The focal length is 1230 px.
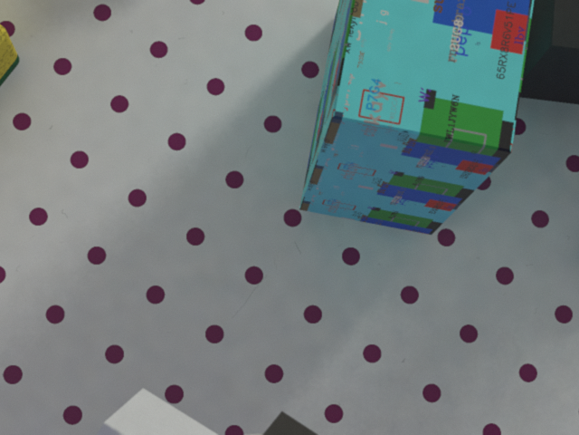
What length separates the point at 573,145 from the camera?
0.584 m

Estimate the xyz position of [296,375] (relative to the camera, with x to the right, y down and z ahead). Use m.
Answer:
(0.003, 0.071, 0.555)

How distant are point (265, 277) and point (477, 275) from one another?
9.8 centimetres

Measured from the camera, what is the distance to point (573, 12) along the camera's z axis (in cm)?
52.0

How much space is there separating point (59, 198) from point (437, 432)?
20.2cm

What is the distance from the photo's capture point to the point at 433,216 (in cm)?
53.2

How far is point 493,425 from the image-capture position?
1.824 feet

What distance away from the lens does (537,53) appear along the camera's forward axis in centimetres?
53.8

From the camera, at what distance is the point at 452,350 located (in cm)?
56.1

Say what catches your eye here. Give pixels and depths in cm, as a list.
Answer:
- box (414, 108): 41.8 cm

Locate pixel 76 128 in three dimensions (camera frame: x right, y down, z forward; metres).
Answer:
(-0.099, -0.041, 0.571)

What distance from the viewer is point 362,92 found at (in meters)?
0.418

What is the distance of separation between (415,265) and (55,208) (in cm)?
16.7

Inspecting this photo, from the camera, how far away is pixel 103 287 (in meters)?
0.557
